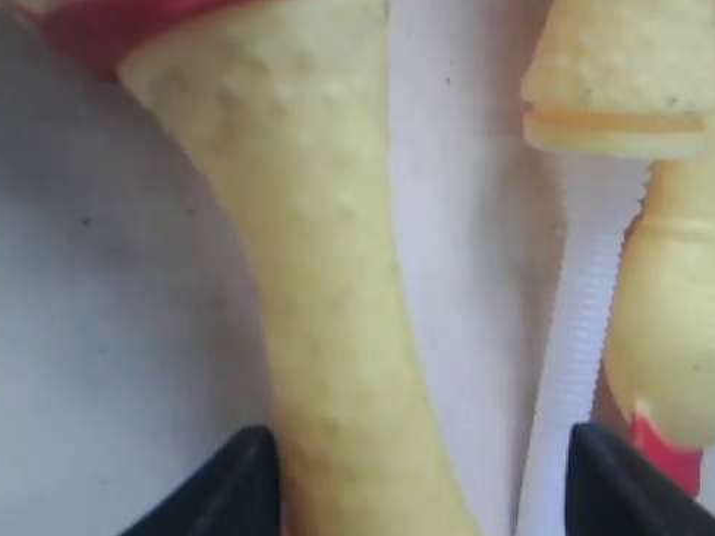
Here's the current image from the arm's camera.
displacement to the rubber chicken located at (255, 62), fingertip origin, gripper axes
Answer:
It needs 19 millimeters left, 66 millimeters up and 12 millimeters back.
